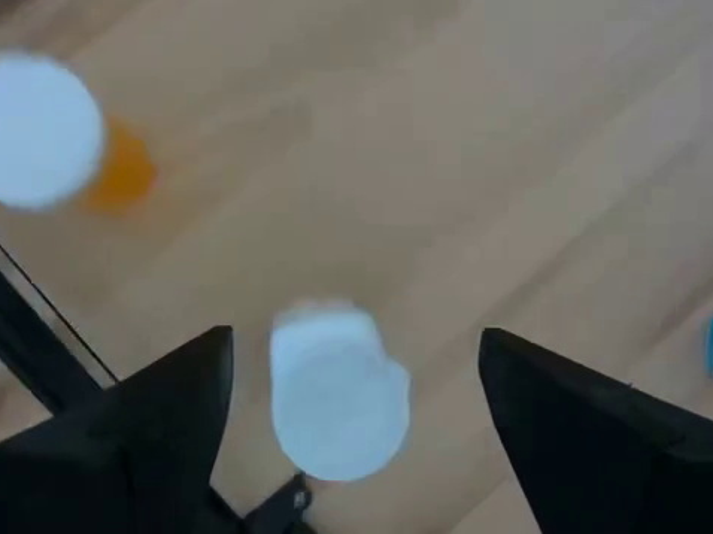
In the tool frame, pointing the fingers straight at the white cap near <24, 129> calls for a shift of 99 mm to the left and 46 mm up.
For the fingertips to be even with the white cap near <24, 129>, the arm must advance 52 mm.
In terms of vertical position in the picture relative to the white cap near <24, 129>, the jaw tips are further down.
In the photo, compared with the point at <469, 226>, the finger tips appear lower.
